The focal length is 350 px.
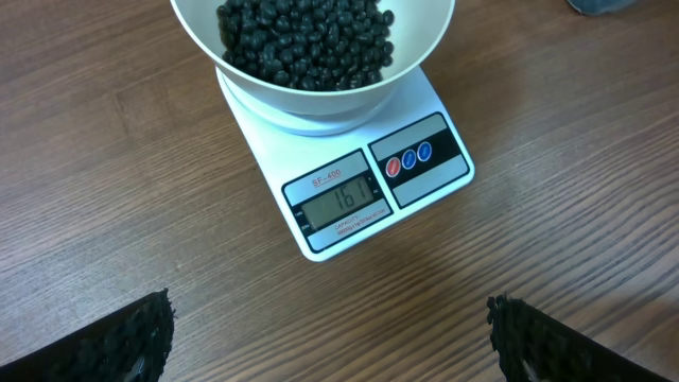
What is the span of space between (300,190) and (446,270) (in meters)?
0.13

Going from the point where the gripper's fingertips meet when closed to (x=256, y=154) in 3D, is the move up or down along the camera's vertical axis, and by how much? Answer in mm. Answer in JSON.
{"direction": "up", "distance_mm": 61}

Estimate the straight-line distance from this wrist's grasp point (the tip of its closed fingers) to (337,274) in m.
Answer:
0.17

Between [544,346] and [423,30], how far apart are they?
0.667 feet

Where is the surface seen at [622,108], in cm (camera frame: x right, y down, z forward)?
(26.6, -7.9, 32.2)

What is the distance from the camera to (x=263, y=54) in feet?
0.74

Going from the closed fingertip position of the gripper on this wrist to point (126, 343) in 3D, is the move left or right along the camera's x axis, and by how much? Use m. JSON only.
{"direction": "left", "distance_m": 0.046}

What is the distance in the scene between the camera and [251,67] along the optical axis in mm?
225

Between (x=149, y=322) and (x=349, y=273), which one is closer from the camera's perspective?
(x=149, y=322)

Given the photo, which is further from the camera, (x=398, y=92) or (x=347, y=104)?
(x=398, y=92)

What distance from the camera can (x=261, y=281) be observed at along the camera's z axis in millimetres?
254

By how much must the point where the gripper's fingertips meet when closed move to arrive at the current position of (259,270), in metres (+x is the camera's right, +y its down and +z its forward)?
(-0.059, 0.024, 0.160)

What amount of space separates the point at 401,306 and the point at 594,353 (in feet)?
0.67

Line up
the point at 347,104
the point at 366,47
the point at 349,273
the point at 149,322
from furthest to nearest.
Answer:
1. the point at 349,273
2. the point at 366,47
3. the point at 347,104
4. the point at 149,322

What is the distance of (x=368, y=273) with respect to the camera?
26.3 cm

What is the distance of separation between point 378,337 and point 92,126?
272 mm

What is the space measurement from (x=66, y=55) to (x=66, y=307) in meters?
0.20

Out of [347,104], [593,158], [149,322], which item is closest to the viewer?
[149,322]

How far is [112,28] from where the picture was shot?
0.28m

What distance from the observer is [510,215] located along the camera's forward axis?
0.29 metres

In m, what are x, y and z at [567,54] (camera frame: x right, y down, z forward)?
(0.218, -0.132, 0.328)

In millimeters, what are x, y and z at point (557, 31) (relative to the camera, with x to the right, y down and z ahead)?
(212, -157, 333)

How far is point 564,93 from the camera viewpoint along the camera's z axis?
31.8 centimetres

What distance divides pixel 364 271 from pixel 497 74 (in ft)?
0.71

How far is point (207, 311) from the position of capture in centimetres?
24.5

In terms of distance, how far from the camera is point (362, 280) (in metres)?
0.26

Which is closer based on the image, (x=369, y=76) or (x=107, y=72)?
(x=369, y=76)
